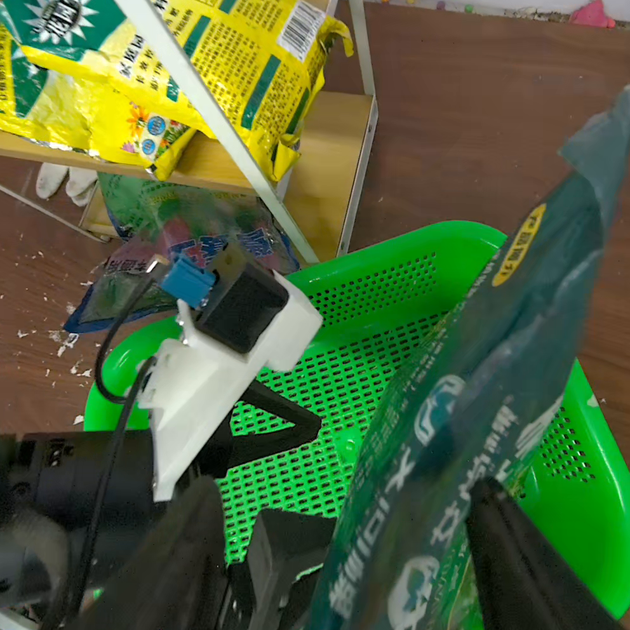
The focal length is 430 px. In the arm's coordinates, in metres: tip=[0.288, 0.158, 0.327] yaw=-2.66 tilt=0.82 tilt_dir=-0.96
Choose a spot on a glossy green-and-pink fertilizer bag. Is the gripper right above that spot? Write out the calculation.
Glossy green-and-pink fertilizer bag: at (388, 599)
Spot straight below the gripper: (391, 450)
Gap right in the picture ≈ 0.009 m
Gap up in the picture ≈ -0.015 m
Picture right, in the arm's axes = (cos(yaw), sin(yaw)) = (cos(-2.66), sin(-2.66)) = (-0.886, -0.463)
Picture up, in the arm's axes = (-sin(yaw), cos(yaw)) = (0.463, -0.886)
Move = gap right × picture right + gap up × picture up = 0.009 × (-0.886, -0.463) + (-0.015) × (0.463, -0.886) = (-0.015, 0.009) m
Goal = tip + move = (0.288, 0.158) + (-0.015, 0.009) = (0.273, 0.167) m
Length of the move = √((-0.015)² + 0.009²) = 0.017 m
Lined up (within 0.02 m)? 0.017 < 0.02, so yes
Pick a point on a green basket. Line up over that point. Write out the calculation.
Green basket: at (384, 290)
Spot straight below the gripper: (391, 450)
Gap right in the picture ≈ -0.001 m
Gap up in the picture ≈ 0.120 m
Picture right, in the arm's axes = (cos(yaw), sin(yaw)) = (cos(-2.66), sin(-2.66)) = (-0.886, -0.463)
Picture up, in the arm's axes = (-sin(yaw), cos(yaw)) = (0.463, -0.886)
Move = gap right × picture right + gap up × picture up = -0.001 × (-0.886, -0.463) + 0.120 × (0.463, -0.886) = (0.056, -0.106) m
Goal = tip + move = (0.288, 0.158) + (0.056, -0.106) = (0.344, 0.052) m
Length of the move = √(0.056² + (-0.106)²) = 0.120 m
Lined up to begin with (within 0.02 m)? 0.120 ≥ 0.02, so no
